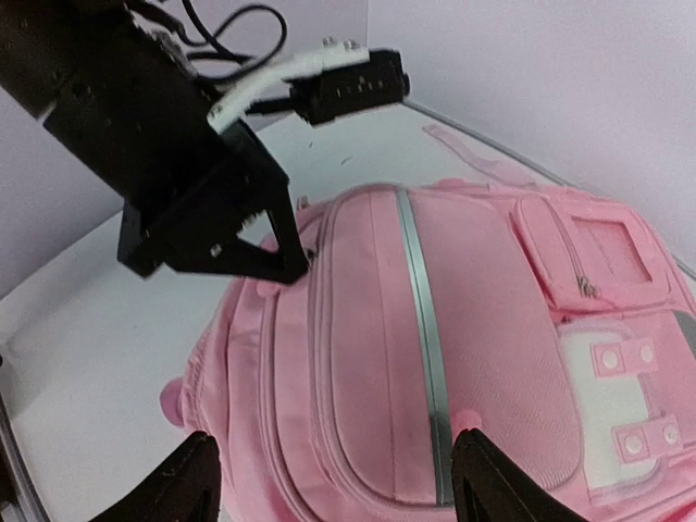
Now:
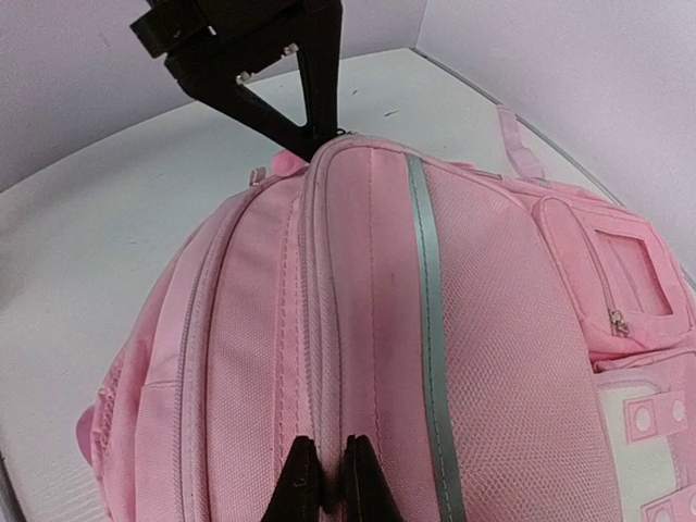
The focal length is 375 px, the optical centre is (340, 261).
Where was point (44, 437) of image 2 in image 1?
[88, 505]
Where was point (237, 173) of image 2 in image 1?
hidden
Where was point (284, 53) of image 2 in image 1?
moved
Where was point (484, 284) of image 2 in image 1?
[415, 331]
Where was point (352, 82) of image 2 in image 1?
[307, 135]
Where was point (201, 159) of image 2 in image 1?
hidden
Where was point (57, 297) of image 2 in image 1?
[78, 384]
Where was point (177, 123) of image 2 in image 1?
hidden
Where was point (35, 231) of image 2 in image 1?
[47, 327]
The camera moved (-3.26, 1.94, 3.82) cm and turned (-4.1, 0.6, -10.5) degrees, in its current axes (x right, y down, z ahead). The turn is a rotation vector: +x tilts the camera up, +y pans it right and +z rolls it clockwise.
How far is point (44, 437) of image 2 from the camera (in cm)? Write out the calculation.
In image 1: (88, 505)
Lens distortion: too large to triangulate
Depth ~ 19.1 cm
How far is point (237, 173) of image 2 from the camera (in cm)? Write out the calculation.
In image 1: hidden, so can't triangulate
Depth ~ 35.4 cm
